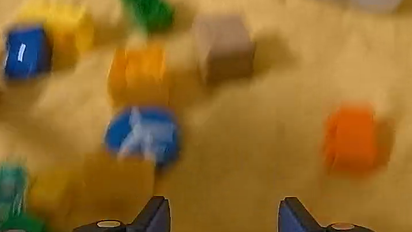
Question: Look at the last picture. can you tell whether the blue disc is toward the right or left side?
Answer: left

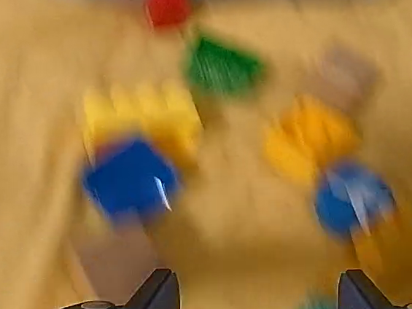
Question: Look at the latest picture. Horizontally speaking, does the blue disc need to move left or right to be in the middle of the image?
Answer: left

